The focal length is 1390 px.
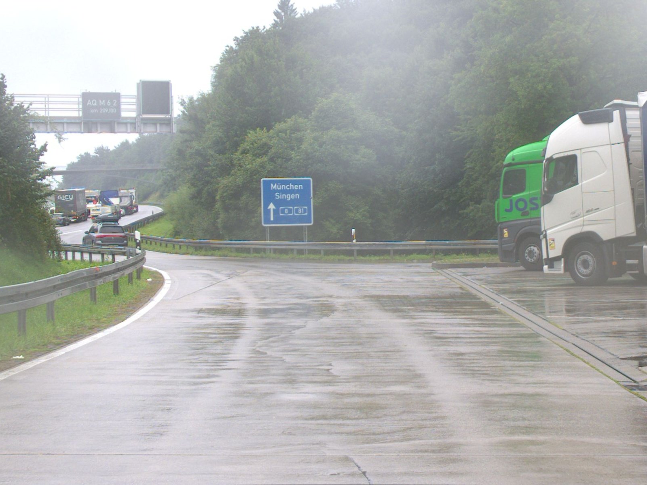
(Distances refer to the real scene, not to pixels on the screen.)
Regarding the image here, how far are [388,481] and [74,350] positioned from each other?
9.11 metres

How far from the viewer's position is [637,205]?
95.7 ft

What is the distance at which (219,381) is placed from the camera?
1308cm

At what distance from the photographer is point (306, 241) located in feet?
236

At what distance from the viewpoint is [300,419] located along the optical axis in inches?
424

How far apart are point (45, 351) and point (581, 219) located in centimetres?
1670

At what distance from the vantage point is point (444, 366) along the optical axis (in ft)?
47.7

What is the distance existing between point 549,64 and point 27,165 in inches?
636

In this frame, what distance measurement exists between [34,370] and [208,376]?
1.91 meters

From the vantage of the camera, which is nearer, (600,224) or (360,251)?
(600,224)

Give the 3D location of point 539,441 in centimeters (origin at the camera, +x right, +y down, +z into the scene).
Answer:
(151, 138, 970)

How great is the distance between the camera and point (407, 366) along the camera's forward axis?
1440 centimetres

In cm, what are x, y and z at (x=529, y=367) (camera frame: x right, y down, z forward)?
(219, 132, 1471)

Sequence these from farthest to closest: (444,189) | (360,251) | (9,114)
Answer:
(444,189), (360,251), (9,114)

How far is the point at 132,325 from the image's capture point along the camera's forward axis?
20.4 metres

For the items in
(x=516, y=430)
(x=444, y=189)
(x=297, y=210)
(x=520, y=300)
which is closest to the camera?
(x=516, y=430)

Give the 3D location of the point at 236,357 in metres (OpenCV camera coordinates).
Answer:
(-0.97, 1.27, 15.36)

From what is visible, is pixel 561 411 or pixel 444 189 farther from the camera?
pixel 444 189

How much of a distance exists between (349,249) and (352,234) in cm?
99

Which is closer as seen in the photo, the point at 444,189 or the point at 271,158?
the point at 271,158

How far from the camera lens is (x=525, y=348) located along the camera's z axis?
16.4 meters

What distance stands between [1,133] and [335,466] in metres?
28.6

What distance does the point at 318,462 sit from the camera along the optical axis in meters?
8.89
